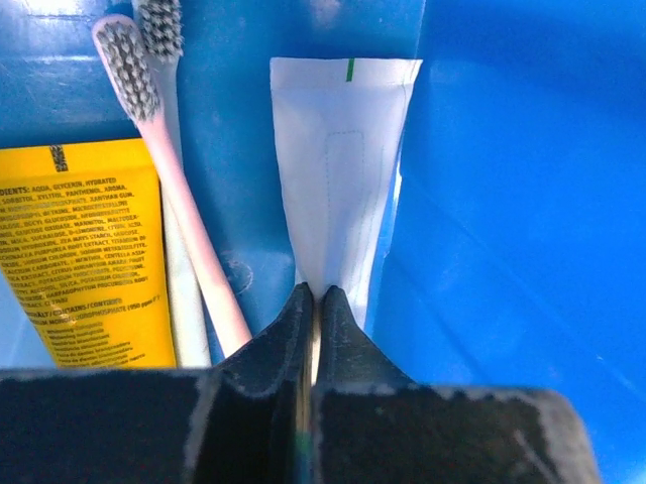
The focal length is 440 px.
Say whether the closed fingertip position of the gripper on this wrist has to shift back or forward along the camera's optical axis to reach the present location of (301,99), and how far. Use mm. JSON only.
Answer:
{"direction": "back", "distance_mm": 24}

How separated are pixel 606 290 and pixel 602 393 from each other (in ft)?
0.076

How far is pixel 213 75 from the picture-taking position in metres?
0.120

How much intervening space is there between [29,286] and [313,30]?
0.105 metres

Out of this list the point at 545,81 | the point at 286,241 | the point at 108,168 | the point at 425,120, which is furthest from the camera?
the point at 286,241

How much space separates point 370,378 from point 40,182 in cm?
9.6

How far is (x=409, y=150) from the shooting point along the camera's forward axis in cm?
14.9

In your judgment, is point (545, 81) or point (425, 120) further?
point (425, 120)

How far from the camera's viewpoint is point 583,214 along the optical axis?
0.291 ft

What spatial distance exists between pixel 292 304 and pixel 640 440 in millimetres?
84

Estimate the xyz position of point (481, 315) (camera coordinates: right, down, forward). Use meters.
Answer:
(0.047, 0.021, 0.126)

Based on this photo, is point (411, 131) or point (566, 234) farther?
point (411, 131)

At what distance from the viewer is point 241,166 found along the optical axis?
0.138 m

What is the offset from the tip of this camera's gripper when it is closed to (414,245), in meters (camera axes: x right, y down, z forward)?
(0.033, -0.017, 0.008)

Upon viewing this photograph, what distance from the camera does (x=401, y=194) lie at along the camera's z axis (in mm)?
160

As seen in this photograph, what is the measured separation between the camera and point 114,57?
0.099 m

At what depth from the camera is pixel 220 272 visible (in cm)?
14.3

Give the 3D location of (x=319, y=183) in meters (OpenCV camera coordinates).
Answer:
(-0.001, -0.018, 0.133)

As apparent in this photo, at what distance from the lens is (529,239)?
10.4cm

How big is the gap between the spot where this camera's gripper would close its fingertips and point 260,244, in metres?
0.029

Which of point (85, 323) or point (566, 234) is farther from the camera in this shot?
point (85, 323)

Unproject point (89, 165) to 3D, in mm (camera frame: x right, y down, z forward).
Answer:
(-60, -20, 115)

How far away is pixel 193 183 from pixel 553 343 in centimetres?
10.9

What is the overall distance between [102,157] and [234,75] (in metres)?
0.041

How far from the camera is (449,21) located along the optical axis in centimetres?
11.9

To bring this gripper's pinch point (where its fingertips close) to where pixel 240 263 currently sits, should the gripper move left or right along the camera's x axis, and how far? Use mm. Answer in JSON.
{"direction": "left", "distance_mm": 30}

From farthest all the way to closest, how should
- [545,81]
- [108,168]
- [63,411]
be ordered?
1. [108,168]
2. [545,81]
3. [63,411]
